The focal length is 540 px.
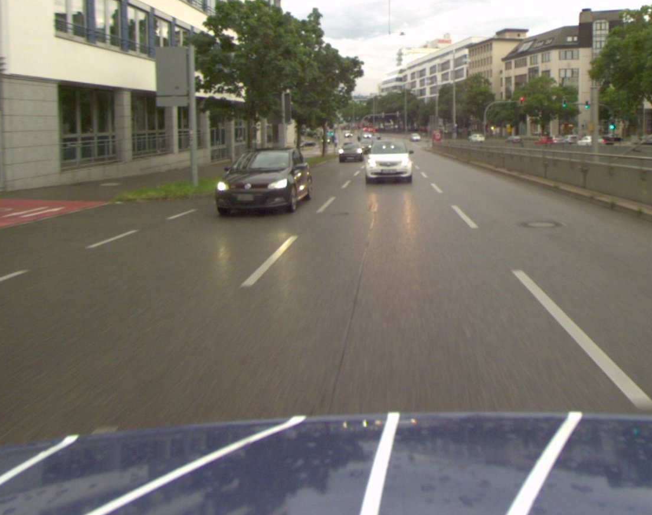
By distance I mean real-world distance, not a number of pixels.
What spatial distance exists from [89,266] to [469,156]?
25.0 metres

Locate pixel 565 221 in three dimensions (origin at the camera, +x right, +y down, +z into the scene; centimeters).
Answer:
(465, -65, 990)

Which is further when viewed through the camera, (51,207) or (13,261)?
(51,207)

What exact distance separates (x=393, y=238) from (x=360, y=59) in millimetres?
25935

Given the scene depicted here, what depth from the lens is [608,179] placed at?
37.7 feet

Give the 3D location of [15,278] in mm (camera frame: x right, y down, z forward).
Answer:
(-3928, 189, 7743)

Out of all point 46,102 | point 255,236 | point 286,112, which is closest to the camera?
point 255,236

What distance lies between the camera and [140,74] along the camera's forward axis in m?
23.3

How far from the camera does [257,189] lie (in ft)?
37.6

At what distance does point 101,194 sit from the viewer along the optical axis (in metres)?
17.1

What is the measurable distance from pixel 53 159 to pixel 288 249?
42.3 ft

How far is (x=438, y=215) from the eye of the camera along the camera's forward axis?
11486 mm

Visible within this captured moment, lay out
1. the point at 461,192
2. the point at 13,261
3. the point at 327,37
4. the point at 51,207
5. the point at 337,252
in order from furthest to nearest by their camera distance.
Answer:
the point at 327,37
the point at 461,192
the point at 51,207
the point at 13,261
the point at 337,252

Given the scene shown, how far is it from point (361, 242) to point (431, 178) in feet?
44.2

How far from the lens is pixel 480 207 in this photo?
493 inches

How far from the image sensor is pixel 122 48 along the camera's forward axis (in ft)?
71.5

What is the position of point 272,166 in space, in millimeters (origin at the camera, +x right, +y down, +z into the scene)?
(-1340, -2424, 14403)

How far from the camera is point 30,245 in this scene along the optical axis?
9897 mm

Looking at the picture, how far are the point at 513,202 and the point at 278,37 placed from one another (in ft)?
35.0

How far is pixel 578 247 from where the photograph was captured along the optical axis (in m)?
7.73

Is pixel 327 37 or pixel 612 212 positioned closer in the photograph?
pixel 612 212

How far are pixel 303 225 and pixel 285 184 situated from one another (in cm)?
129

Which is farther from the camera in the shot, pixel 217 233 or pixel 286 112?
pixel 286 112
